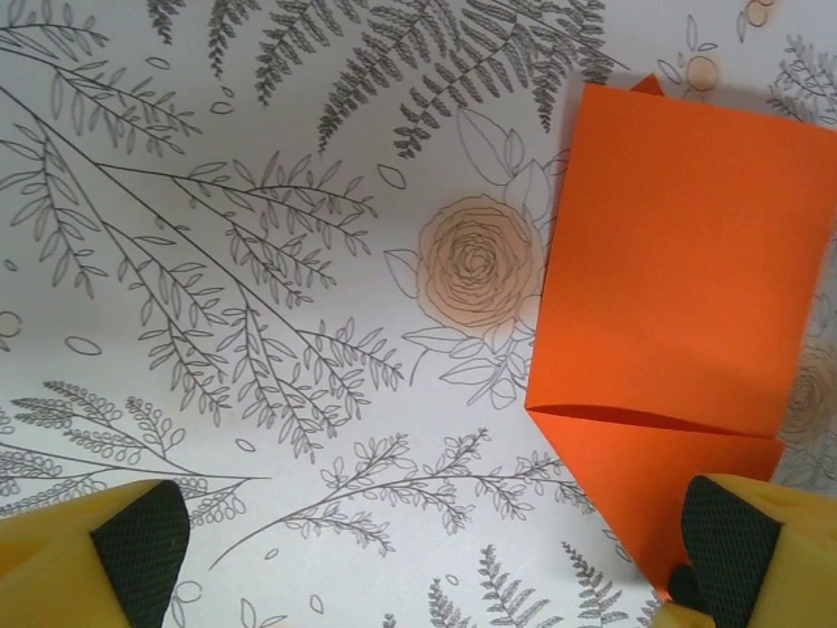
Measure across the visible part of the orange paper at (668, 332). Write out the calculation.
Real size ≈ 14.8 cm
Endpoints: (622, 541), (719, 107)
Apparent size = √((719 − 622)² + (541 − 107)²) = 445 px
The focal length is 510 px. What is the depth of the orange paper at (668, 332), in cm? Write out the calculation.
Depth = focal length × real size ÷ apparent size = 510 × 14.8 ÷ 445 = 17.0 cm
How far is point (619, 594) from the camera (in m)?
0.184
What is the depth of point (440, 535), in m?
0.160
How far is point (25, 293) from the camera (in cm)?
12.1
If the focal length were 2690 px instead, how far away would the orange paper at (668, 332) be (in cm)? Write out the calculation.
Depth = focal length × real size ÷ apparent size = 2690 × 14.8 ÷ 445 = 89.5 cm
